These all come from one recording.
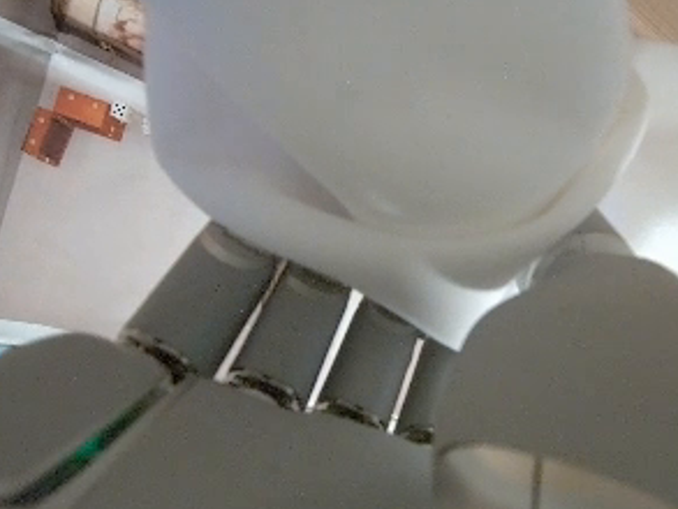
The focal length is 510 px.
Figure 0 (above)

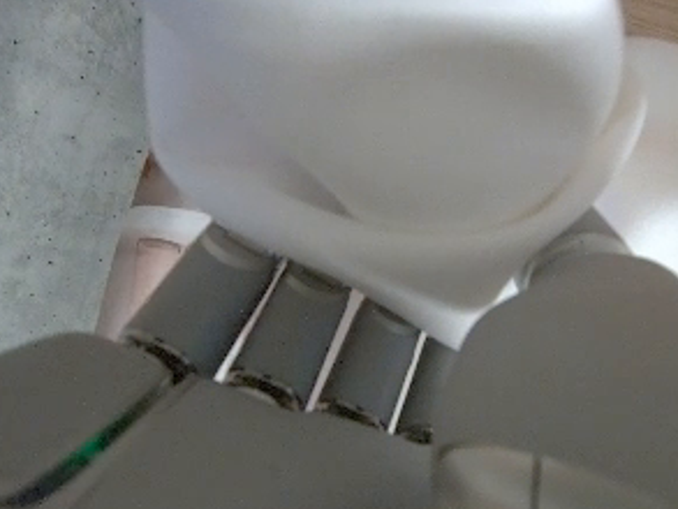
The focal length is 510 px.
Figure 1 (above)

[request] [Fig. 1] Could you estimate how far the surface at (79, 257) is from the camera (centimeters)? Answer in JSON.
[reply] {"answer_cm": 67.0}
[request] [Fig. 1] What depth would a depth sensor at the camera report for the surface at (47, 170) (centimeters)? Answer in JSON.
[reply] {"answer_cm": 59.1}
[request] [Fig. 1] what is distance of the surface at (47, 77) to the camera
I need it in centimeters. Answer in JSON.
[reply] {"answer_cm": 56.1}
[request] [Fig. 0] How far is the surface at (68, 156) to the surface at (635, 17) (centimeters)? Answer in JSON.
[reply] {"answer_cm": 48.7}
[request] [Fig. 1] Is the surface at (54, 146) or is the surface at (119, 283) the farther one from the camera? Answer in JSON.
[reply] {"answer": "surface at (54, 146)"}
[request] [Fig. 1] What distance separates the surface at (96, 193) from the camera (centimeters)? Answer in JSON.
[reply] {"answer_cm": 66.4}
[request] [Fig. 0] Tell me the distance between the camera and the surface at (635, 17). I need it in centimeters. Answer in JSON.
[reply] {"answer_cm": 42.5}
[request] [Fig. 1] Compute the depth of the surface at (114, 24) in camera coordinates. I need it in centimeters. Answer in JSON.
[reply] {"answer_cm": 62.1}
